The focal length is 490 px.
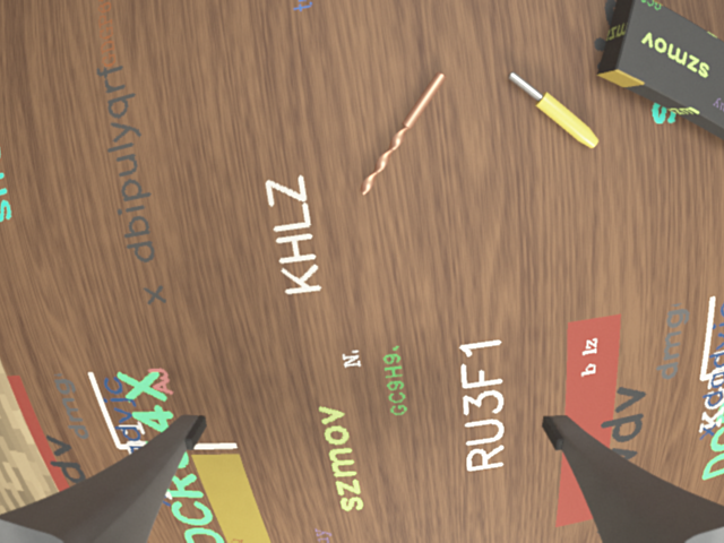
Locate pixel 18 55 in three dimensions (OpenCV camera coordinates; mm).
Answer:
(-188, -117, 204)

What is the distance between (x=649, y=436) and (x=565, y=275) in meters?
0.126

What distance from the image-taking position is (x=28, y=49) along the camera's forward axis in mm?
203

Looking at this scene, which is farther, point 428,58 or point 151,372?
point 151,372

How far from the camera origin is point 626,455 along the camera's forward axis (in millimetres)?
254

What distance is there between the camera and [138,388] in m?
0.253

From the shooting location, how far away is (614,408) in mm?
245

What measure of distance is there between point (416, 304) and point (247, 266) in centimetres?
8.3

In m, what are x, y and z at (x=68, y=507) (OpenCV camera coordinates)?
(-0.062, 0.050, 0.082)

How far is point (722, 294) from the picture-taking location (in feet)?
0.735

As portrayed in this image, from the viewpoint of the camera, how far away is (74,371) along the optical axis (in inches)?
9.97

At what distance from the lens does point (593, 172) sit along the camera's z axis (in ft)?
0.692

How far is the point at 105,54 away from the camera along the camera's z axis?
20.4 centimetres

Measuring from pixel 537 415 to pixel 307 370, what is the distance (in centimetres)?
12.7

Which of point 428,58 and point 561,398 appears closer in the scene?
point 428,58

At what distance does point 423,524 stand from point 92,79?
31.1 cm
